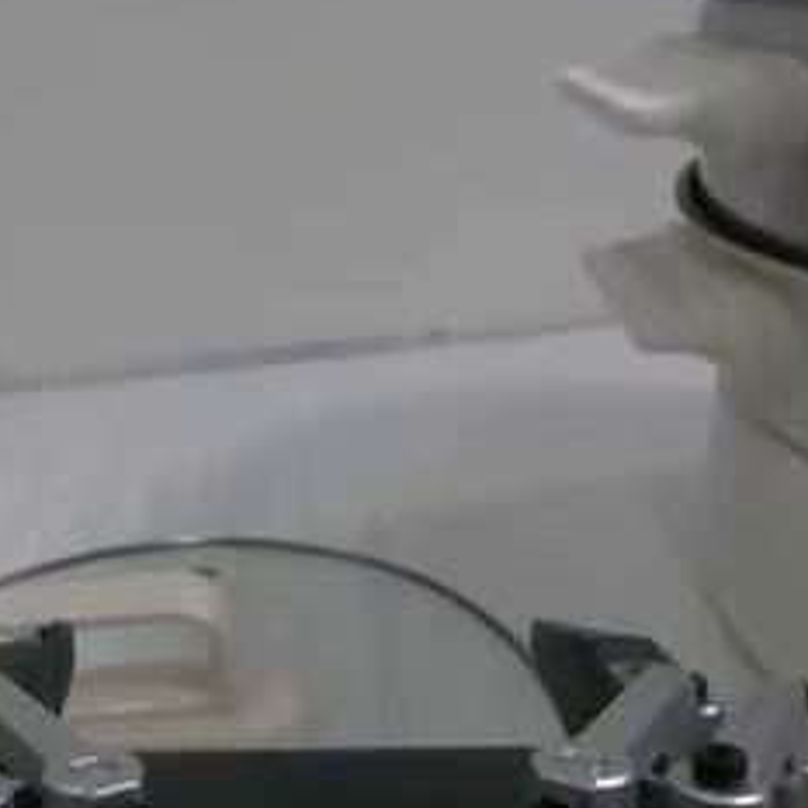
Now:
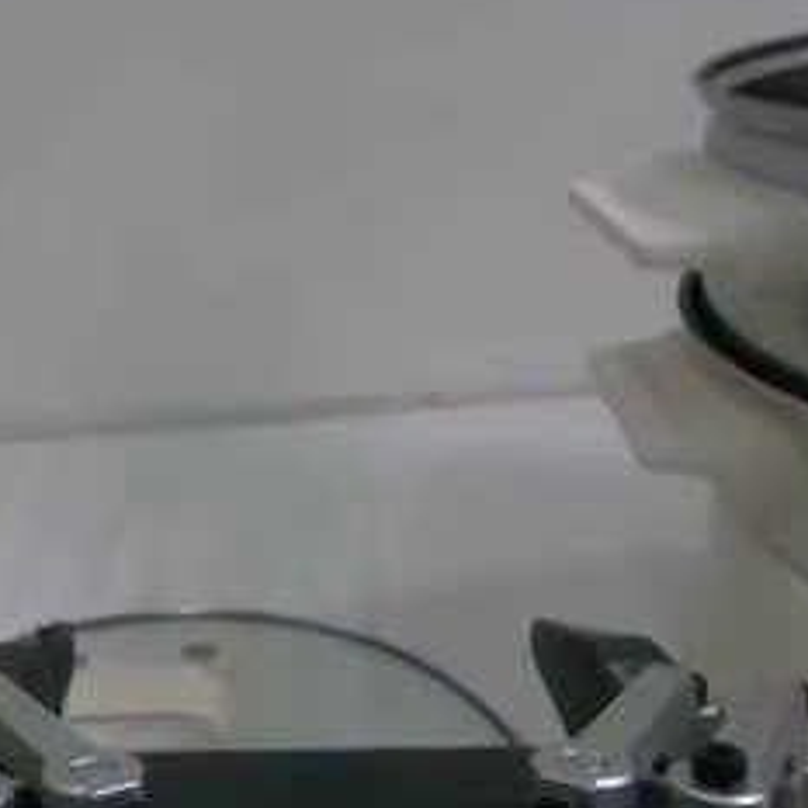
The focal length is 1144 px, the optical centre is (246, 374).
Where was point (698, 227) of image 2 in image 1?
[689, 92]
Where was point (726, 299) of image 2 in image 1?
[721, 177]
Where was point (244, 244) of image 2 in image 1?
[242, 186]
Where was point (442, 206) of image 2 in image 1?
[441, 141]
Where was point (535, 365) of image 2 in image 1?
[540, 303]
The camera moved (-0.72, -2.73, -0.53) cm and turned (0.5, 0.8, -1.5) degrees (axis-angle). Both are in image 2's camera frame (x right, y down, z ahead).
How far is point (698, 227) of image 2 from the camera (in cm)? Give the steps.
In image 1: (689, 92)
Lens distortion: small
Corrected for the turn = (689, 92) rotated by (-0.5, -0.8, 1.5) degrees = (677, 115)
Shift in y = 115 − 227 = -112 px
Pixels from centre = 115 − 374 = -259 px
Depth = (focal length × move down − pixels from centre × move ahead) ÷ shift = (1144 × (-2.73) − (-259) × (-0.53)) ÷ (-112) = (-3123.12 − 137.27) ÷ (-112) = -3260.39 ÷ (-112) = 29.1 cm
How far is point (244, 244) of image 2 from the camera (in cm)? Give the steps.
In image 1: (242, 186)
Lens distortion: small
Corrected for the turn = (242, 186) rotated by (-0.5, -0.8, 1.5) degrees = (231, 196)
Shift in y = 196 − 244 = -48 px
Pixels from centre = 196 − 374 = -178 px
Depth = (focal length × move down − pixels from centre × move ahead) ÷ shift = (1144 × (-2.73) − (-178) × (-0.53)) ÷ (-48) = (-3123.12 − 94.34) ÷ (-48) = -3217.46 ÷ (-48) = 67.0 cm
